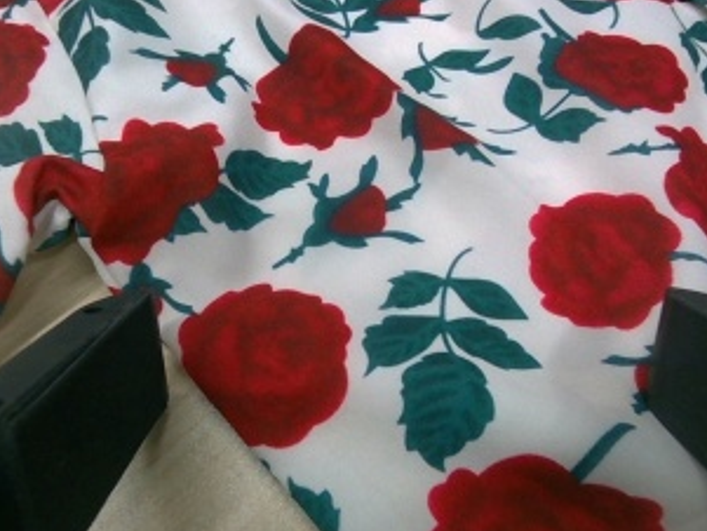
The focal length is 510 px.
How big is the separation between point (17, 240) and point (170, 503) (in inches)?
2.40

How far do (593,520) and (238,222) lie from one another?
0.295ft

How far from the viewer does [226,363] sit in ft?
0.300

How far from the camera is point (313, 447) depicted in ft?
0.283

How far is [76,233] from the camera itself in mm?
103

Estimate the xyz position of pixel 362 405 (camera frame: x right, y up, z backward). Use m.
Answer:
(0.002, -0.024, -0.088)

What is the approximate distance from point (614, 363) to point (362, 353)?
0.047 metres

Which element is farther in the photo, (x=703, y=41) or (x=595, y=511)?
(x=703, y=41)

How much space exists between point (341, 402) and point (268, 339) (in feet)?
0.058

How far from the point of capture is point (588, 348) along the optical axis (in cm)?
10.3

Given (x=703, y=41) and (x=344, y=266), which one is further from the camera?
(x=703, y=41)

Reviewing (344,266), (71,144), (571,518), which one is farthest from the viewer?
(71,144)

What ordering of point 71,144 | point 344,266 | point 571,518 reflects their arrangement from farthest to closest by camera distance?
point 71,144 → point 344,266 → point 571,518

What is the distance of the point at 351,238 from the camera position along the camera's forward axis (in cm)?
11.1

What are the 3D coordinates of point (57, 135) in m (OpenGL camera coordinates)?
(-0.074, 0.033, -0.129)

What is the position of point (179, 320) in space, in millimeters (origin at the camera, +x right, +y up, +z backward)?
(-33, -10, -96)

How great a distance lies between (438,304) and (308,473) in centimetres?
3.8

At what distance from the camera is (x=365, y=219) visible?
0.120m

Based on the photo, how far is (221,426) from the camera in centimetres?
8.6

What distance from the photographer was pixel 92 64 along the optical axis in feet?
0.445

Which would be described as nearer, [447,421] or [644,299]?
[447,421]

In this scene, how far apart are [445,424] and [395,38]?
110 millimetres

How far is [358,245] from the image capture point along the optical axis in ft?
0.347
